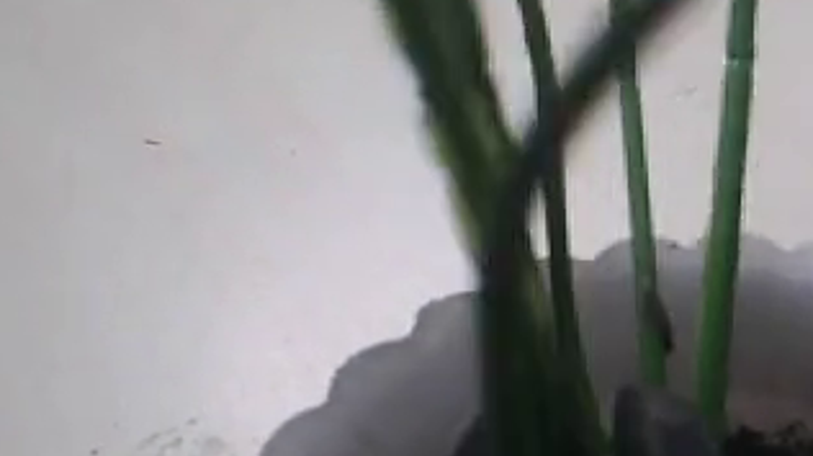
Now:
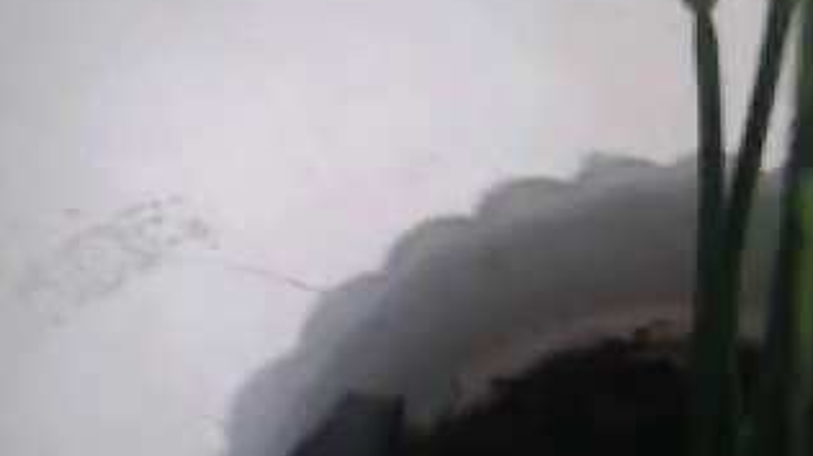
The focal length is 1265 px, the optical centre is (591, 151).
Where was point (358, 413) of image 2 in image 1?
on the gripper
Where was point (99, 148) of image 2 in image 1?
[116, 387]
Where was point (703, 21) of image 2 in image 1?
moved
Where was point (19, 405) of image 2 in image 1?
out of view
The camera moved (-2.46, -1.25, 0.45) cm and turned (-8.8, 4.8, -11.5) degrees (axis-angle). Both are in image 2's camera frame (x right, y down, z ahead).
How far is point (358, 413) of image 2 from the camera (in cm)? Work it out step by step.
Match in image 1: it moves with the camera, so can't triangulate
Depth ≈ 11.2 cm
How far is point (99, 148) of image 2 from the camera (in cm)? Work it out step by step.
Match in image 1: (116, 387)
Lens distortion: small
Corrected for the turn = (116, 387) rotated by (8.8, -4.8, 11.5) degrees = (-22, 84)
Parallax in x = -22 − 99 = -121 px
Pixels from centre = -22 − 591 = -613 px
Depth = (focal length × move right − pixels from centre × move ahead) ÷ parallax = (1265 × (-2.46) − (-613) × 0.45) ÷ (-121) = (-3111.9 − (-275.85)) ÷ (-121) = -2836.05 ÷ (-121) = 23.4 cm
